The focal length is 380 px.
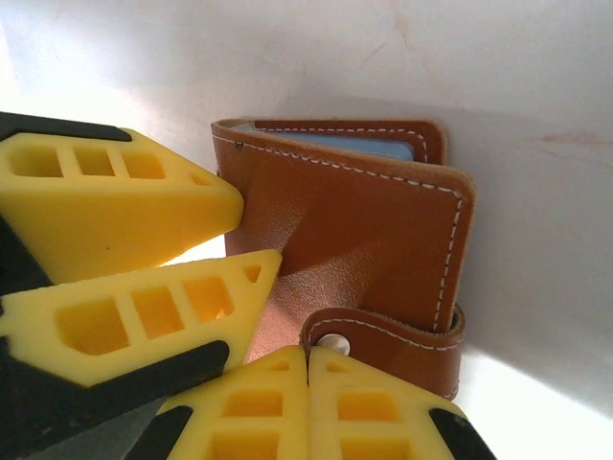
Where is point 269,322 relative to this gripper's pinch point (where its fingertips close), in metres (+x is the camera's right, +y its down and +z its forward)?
(-0.012, -0.005, 0.024)

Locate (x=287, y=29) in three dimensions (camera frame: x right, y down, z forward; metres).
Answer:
(-0.004, -0.053, 0.098)

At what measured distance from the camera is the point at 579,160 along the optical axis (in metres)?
0.07

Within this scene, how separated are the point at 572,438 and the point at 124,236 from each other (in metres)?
0.12

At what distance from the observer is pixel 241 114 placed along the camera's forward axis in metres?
0.12

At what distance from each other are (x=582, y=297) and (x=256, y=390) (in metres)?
0.07

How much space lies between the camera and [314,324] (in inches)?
3.72

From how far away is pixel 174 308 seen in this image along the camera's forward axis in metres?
0.08

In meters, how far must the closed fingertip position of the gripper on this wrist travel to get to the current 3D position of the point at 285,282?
0.02

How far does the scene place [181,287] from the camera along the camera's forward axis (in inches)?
3.10

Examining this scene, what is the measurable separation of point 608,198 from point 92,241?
11.3cm

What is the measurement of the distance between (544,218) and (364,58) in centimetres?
5.3

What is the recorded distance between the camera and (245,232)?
0.12 m

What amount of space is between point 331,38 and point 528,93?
46 millimetres

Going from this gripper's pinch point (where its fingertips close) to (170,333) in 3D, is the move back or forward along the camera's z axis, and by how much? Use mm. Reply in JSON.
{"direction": "back", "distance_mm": 23}

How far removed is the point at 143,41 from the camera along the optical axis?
137 mm

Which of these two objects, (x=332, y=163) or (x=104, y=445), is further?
(x=332, y=163)

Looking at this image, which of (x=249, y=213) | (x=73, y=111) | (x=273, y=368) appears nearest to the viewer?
(x=273, y=368)

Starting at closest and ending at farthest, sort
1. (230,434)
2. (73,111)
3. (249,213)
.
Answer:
(230,434) < (249,213) < (73,111)

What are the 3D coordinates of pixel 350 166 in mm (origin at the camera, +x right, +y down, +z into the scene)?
(10, -14, 81)

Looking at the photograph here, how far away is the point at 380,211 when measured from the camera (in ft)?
0.26

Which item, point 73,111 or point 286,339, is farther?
point 73,111

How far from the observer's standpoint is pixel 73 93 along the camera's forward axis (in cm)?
18.6

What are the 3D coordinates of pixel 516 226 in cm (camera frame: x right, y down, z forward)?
(4.5, -0.1, 7.9)

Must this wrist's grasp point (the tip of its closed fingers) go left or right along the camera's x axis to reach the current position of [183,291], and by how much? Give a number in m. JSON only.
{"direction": "left", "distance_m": 0.027}

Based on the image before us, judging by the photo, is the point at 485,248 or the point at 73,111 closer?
the point at 485,248

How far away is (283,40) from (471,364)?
9.9 cm
